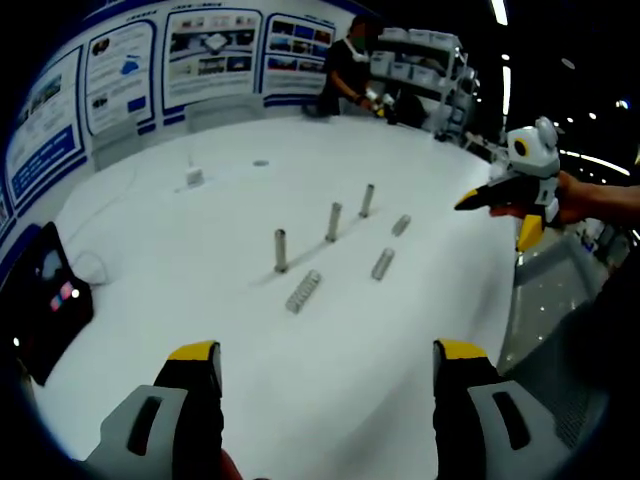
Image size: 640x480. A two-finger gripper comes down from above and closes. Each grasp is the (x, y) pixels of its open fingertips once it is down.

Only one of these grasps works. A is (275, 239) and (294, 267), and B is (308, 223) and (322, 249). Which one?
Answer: A

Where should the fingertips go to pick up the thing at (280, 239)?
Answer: [[258, 262], [304, 246]]

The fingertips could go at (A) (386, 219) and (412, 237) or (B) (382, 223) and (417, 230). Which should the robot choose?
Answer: A

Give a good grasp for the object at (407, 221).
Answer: [[391, 221], [410, 232]]

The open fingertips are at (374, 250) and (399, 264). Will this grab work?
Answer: Yes

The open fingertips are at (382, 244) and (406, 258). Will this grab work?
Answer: No

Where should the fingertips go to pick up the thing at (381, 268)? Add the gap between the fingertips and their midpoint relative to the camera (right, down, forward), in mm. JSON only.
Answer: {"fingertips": [[369, 251], [399, 273]], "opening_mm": 52, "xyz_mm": [81, 23, 277]}

